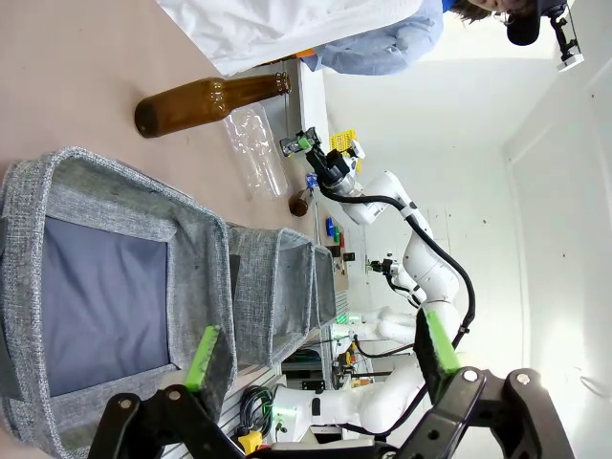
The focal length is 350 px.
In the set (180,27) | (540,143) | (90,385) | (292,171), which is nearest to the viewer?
(90,385)

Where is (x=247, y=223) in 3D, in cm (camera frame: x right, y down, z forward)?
(-11.9, -2.3, 69.2)

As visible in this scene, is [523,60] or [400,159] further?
[400,159]

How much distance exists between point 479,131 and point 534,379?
3.364m

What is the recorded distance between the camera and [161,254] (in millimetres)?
404

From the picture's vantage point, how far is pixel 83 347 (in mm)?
265

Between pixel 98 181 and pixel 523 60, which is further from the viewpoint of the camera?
pixel 523 60

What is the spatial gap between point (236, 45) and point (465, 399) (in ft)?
2.179

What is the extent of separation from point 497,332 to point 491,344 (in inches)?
6.01

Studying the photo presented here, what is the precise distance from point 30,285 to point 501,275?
3.836m

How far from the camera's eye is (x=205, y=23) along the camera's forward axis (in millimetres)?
496

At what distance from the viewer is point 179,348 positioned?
40.7cm

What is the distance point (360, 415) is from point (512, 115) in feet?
9.029

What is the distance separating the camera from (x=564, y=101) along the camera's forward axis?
1.835 m

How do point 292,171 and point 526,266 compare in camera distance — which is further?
point 526,266

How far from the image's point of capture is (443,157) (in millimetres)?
3481

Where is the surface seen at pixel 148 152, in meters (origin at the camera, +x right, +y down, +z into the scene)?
(-0.199, -0.104, 0.400)

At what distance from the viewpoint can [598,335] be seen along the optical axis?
5.741 ft

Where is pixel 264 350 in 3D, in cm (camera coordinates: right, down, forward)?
(-6.1, 16.8, 48.4)

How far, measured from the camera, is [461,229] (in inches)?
134.43

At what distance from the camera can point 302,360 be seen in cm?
221.7

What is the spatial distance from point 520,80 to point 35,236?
8.874ft

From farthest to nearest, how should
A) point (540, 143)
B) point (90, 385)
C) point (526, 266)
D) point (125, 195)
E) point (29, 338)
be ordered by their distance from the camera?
1. point (526, 266)
2. point (540, 143)
3. point (125, 195)
4. point (90, 385)
5. point (29, 338)
